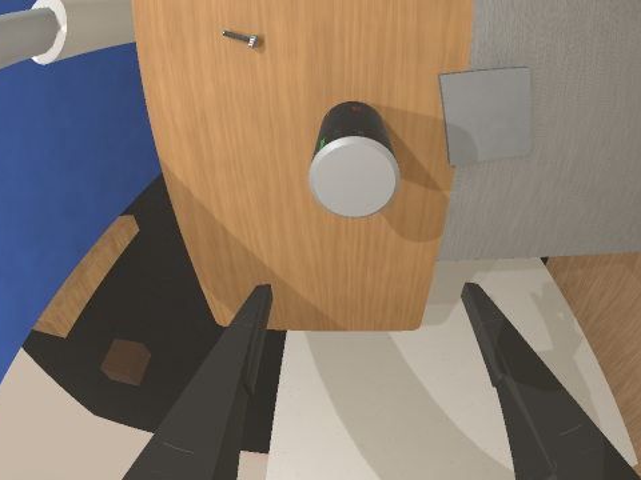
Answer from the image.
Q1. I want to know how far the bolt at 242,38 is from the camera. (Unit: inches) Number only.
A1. 10

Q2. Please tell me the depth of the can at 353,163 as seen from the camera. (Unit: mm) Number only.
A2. 215

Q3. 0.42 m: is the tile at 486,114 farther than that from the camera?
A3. No

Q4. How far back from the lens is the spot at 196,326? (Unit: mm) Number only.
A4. 1979

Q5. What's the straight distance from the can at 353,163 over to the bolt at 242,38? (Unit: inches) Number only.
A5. 7

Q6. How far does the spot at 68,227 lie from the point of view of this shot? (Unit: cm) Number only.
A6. 47

